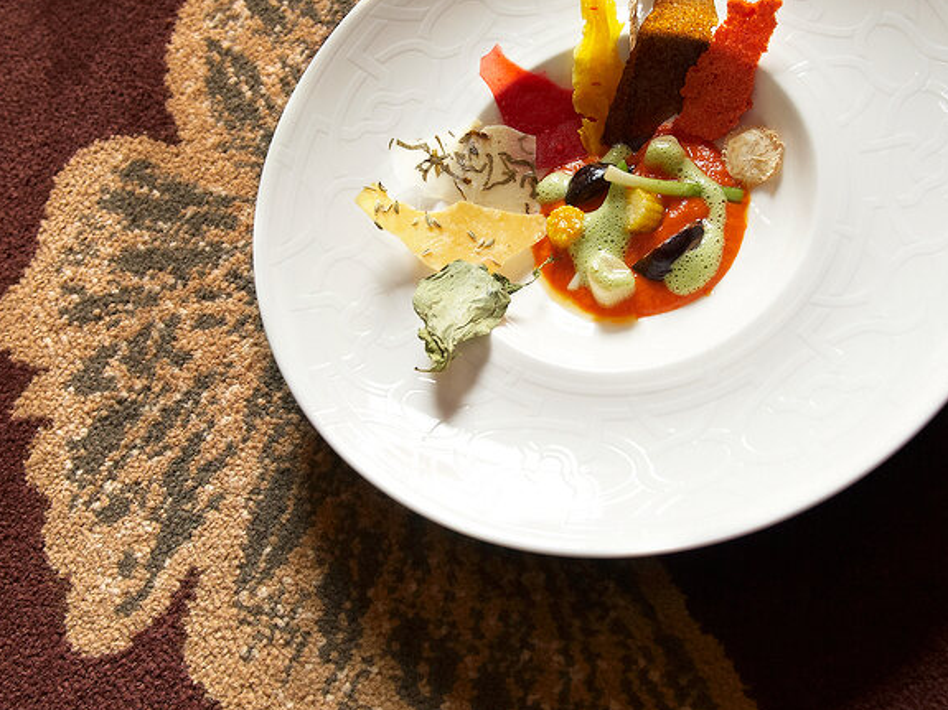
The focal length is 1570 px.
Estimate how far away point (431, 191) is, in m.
0.567
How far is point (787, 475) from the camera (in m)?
0.482
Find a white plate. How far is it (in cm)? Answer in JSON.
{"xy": [724, 359], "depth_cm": 50.8}
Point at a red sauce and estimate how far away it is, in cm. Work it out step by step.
Pixel: (648, 242)
Endpoints: (569, 303), (747, 191)
Apparent size = sqrt((747 - 569)**2 + (303 - 191)**2) = 210 px
True size ~ 7.4 cm
Depth = focal length * true size / apparent size = 1570 * 7.4 / 210 = 55.3 cm
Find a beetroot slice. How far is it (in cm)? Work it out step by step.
Pixel: (533, 109)
Endpoints: (488, 51), (572, 157)
Apparent size = sqrt((572 - 488)**2 + (157 - 51)**2) = 135 px
True size ~ 5.0 cm
Depth = focal length * true size / apparent size = 1570 * 5.0 / 135 = 58.1 cm
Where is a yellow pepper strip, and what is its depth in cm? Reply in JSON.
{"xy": [602, 30], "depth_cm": 54.7}
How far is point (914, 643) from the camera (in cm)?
51.2
